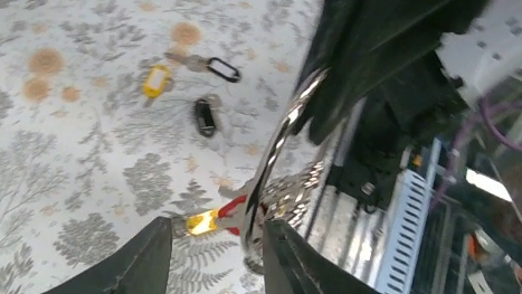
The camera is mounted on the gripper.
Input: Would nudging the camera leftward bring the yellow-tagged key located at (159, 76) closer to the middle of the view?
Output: yes
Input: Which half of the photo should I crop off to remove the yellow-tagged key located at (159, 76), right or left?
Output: left
